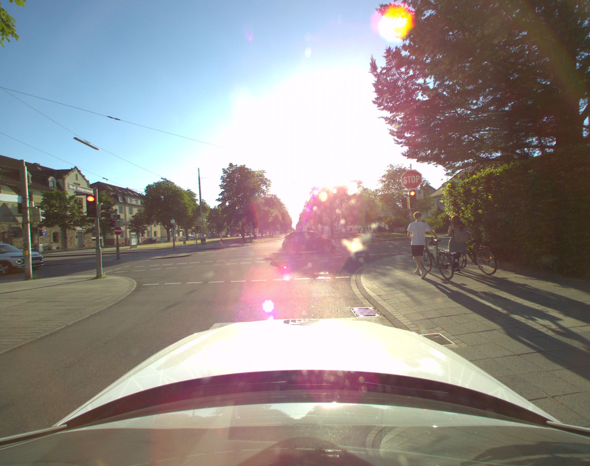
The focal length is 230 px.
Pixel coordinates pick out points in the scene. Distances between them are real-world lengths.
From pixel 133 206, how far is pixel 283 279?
76155 millimetres

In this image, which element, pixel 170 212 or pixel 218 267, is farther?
pixel 170 212

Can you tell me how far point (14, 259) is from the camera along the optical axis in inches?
465

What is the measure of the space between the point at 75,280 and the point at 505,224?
14.0 m

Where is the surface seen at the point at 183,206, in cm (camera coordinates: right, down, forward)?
(-2845, -668, 5782)

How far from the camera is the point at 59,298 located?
5.63m

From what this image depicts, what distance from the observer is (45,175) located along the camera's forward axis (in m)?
45.5

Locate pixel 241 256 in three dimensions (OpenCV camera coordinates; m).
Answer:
(-3.48, 1.49, 14.71)

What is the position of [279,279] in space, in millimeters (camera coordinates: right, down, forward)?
(-525, 1501, 7371)

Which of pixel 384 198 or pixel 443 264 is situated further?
pixel 384 198

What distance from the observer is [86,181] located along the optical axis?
5192 cm

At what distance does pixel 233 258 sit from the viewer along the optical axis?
13.6 m

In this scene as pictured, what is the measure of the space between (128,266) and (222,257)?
192 inches

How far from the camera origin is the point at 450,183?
8.85 meters

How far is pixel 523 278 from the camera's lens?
17.3 feet

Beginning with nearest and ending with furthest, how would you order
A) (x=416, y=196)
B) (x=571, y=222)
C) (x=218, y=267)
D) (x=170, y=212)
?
(x=571, y=222), (x=218, y=267), (x=416, y=196), (x=170, y=212)

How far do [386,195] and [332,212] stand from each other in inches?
350

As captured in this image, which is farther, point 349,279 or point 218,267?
point 218,267

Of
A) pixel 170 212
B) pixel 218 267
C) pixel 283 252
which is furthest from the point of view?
pixel 170 212

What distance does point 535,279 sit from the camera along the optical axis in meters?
5.13

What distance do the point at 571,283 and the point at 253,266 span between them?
962 centimetres

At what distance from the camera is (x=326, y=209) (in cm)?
3778

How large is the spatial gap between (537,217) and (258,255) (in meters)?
12.6
